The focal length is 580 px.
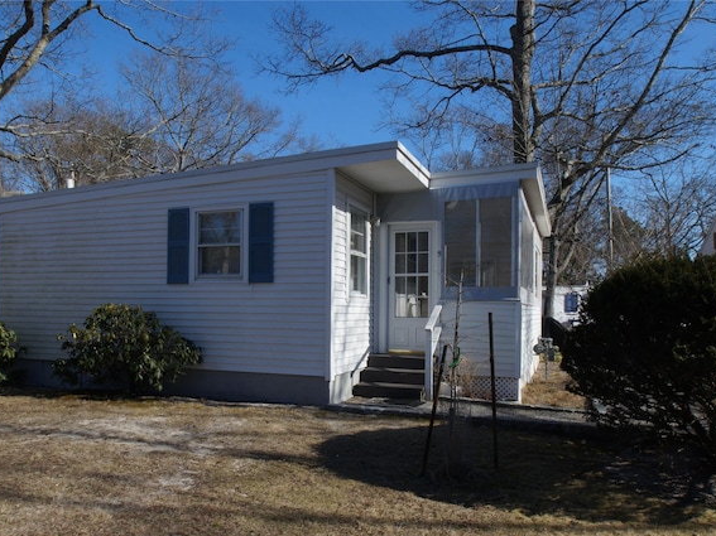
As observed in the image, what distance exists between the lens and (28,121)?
56.6 feet

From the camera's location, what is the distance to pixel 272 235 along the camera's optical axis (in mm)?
8075

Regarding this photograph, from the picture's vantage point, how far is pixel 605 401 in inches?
194

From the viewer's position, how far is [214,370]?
332 inches

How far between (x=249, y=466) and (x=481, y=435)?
2606 mm

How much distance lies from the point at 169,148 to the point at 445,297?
61.8 ft

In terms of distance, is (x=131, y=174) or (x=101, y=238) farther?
(x=131, y=174)

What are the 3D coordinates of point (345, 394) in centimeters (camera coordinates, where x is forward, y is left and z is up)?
(812, 18, -178)

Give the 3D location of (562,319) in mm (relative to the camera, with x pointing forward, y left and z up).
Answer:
(26187, -9218, -2334)

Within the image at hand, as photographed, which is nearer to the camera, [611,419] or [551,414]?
[611,419]

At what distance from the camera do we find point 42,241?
383 inches

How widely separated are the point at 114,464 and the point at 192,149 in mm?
21258

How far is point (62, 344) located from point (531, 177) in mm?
7484

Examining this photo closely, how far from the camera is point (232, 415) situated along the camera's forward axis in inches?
283

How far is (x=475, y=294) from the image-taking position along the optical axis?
8.37m

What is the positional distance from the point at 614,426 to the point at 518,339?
10.0 feet

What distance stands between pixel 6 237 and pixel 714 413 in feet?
34.9

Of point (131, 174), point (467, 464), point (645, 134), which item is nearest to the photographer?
point (467, 464)

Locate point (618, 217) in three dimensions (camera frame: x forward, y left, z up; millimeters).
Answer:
(26544, -11863, 2304)

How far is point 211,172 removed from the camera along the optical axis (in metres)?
8.40

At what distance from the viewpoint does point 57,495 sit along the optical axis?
4.15 meters

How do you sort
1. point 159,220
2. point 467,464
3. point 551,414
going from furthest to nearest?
point 159,220, point 551,414, point 467,464

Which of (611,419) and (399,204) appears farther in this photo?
(399,204)
